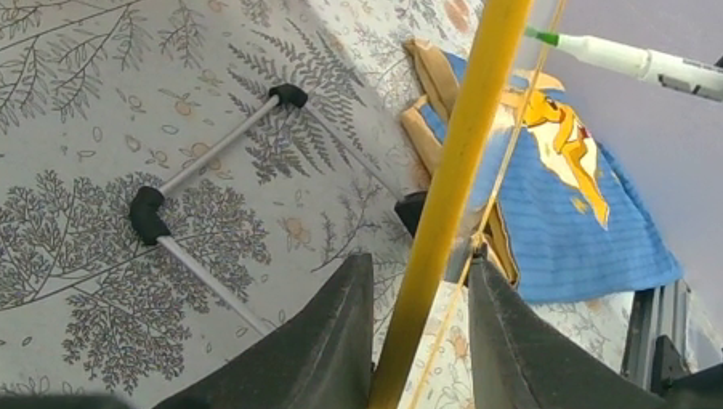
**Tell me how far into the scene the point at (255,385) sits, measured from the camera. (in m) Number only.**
0.082

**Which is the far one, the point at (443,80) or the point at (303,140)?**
point at (443,80)

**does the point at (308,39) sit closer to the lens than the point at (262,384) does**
no

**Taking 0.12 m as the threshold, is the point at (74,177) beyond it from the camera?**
yes

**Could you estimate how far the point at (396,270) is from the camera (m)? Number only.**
0.409

